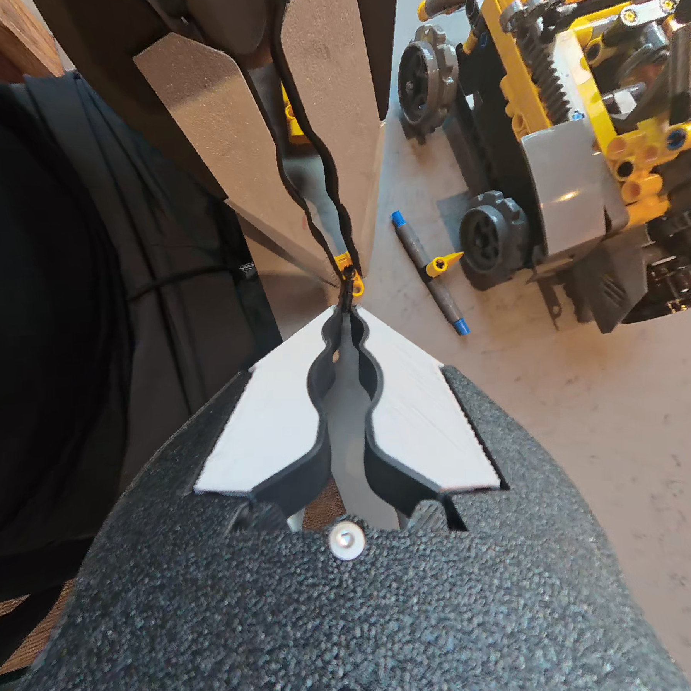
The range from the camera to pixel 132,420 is 23.3 cm.
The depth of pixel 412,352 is 10.4 cm.
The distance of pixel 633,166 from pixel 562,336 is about 8.4 cm.
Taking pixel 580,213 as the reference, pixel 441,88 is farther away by 2.8 cm.
